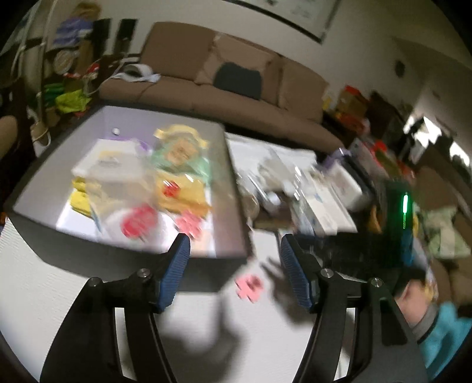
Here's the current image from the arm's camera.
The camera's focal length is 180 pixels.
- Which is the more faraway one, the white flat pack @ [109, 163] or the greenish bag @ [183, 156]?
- The greenish bag.
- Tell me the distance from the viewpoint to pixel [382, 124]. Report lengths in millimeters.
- About 1720 mm.
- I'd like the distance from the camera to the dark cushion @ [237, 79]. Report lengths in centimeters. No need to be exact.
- About 118 cm.
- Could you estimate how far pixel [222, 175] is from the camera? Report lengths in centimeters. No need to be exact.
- About 29 cm.
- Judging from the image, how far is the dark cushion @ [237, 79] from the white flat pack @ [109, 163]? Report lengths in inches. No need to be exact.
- About 51 in.
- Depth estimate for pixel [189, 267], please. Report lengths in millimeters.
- About 149 mm.
